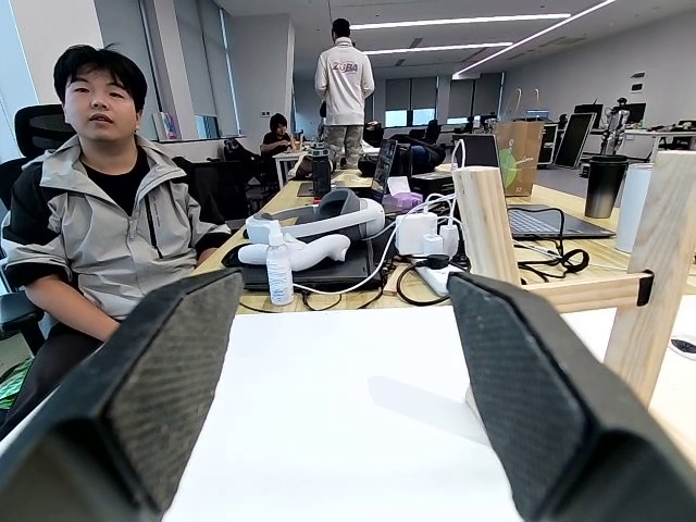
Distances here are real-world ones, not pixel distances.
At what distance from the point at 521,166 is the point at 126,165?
128.3cm

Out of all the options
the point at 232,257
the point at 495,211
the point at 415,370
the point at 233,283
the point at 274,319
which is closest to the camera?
the point at 233,283

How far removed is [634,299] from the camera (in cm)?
25.7

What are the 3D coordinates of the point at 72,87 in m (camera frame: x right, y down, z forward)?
(-0.644, -0.428, 0.765)

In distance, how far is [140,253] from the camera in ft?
2.915

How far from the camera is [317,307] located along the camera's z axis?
54.2 cm

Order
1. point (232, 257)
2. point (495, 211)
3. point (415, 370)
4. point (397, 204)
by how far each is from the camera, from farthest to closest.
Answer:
point (397, 204)
point (232, 257)
point (415, 370)
point (495, 211)

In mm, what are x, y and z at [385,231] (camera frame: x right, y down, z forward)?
(93, -94, 788)

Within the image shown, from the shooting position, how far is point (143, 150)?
0.900m

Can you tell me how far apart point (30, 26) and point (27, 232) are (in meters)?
0.801

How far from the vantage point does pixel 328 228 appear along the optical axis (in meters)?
0.667

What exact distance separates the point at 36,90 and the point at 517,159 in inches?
66.21

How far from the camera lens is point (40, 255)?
79.0 centimetres

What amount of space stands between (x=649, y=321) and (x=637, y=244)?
0.204 feet

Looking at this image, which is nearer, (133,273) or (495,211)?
(495,211)

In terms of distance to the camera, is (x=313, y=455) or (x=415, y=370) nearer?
(x=313, y=455)

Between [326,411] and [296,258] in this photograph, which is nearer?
[326,411]

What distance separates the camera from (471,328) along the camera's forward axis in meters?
0.083

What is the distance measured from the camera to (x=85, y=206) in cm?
81.9

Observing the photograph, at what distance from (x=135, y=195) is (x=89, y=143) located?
0.152m

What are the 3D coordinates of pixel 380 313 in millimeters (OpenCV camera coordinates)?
(51, 67, 505)

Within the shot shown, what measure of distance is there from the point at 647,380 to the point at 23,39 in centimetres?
170.6

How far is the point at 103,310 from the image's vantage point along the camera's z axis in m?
0.863
